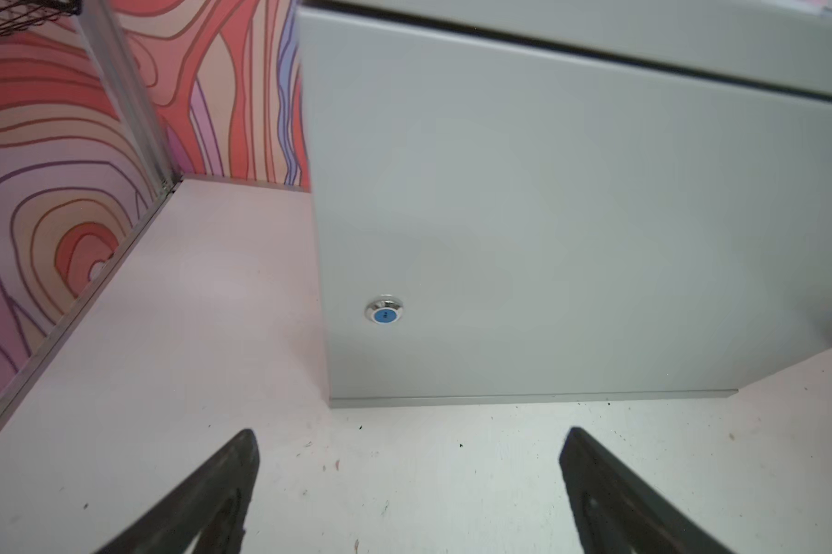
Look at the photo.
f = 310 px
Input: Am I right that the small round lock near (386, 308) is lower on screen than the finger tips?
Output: No.
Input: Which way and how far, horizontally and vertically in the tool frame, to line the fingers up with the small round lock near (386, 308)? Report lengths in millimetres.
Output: The gripper should go 13 mm to the left and 26 mm down.
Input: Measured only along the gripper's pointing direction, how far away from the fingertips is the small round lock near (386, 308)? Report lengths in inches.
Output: 5 in ahead.
